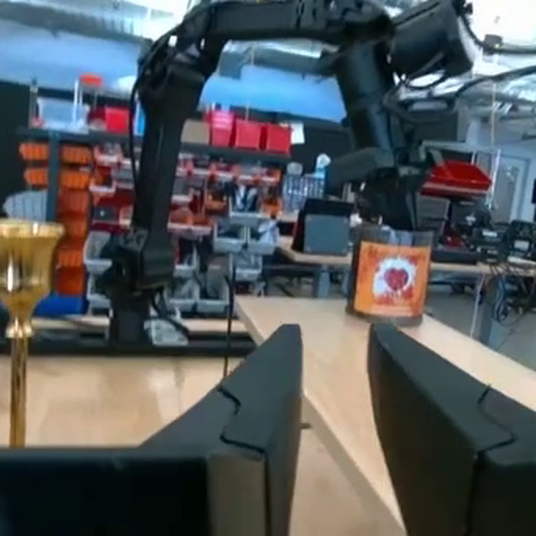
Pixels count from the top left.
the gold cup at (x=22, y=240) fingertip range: 15 cm
